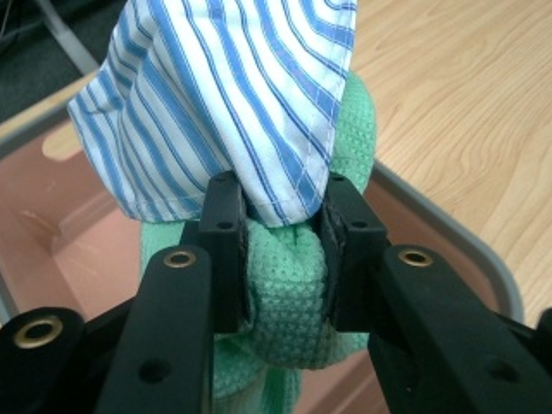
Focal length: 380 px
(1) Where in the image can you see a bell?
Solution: This photo doesn't show any bell.
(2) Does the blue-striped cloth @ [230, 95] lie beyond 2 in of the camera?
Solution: Yes
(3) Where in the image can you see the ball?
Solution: No ball in view, so I can't say.
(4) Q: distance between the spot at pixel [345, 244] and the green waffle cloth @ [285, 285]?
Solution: Around 0.7 in
